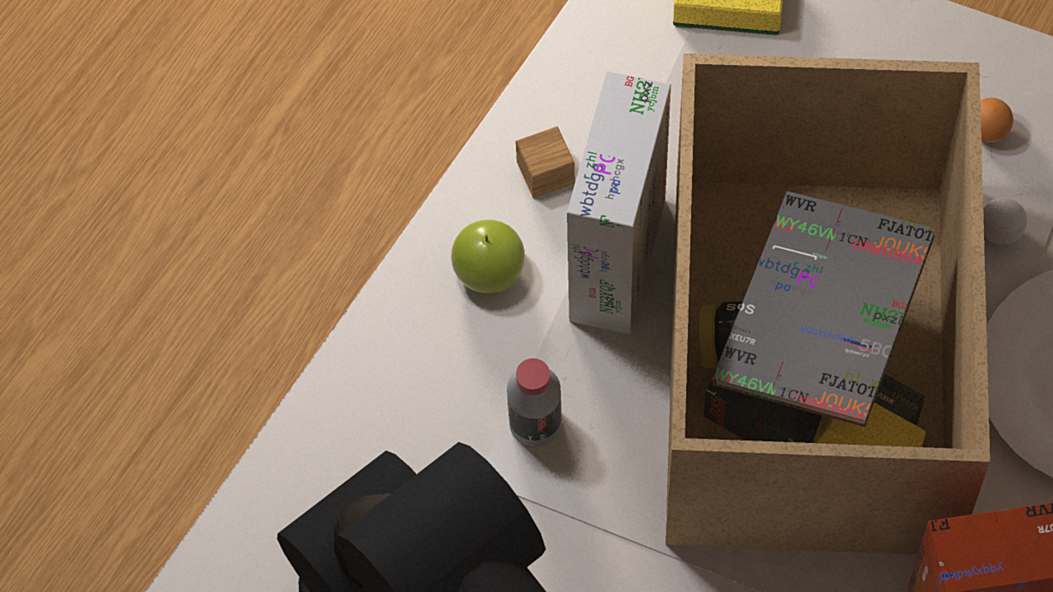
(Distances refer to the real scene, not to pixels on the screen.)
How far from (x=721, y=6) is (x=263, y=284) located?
0.905 m

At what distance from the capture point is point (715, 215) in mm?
2521

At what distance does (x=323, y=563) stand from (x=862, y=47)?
0.796 metres

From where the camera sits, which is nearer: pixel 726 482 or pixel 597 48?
pixel 726 482

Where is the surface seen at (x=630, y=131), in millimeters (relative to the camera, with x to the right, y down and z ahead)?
(91, -143, 2317)

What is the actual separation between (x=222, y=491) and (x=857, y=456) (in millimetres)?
599

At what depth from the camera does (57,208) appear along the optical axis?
10.924 ft

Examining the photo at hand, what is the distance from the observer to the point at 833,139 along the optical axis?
8.042 ft

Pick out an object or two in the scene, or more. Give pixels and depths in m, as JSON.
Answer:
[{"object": "block", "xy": [545, 162], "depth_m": 2.507}, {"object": "ball", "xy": [1004, 221], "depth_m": 2.468}]

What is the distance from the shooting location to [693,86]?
2.333 metres

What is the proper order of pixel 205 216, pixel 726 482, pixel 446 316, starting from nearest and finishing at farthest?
pixel 726 482 < pixel 446 316 < pixel 205 216

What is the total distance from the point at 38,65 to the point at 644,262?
4.085 ft

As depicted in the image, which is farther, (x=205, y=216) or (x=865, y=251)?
(x=205, y=216)

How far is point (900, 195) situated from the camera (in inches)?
99.45

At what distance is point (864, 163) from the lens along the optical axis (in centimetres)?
248.8

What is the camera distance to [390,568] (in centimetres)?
194.6

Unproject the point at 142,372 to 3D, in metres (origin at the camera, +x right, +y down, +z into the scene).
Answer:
(-0.466, 0.092, 3.227)

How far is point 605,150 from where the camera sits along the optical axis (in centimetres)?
231.0
